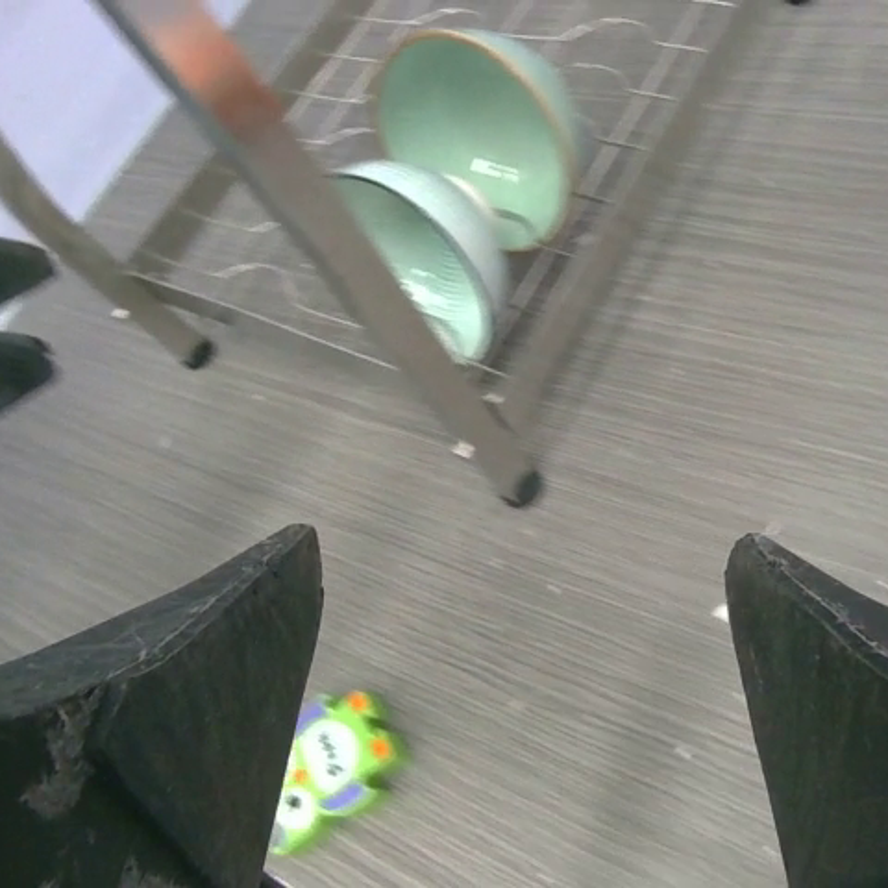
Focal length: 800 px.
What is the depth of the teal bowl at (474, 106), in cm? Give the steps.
Physical size ≈ 11.0 cm
Edge pixels: (395, 51), (572, 190)
Size in pixels = sqrt((572 - 395)^2 + (190 - 51)^2) = 225 px
Distance from the camera = focal length * physical size / size in pixels = 800 * 11.0 / 225 = 39.1 cm
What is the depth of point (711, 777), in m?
0.330
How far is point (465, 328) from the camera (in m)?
0.392
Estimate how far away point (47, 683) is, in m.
0.077
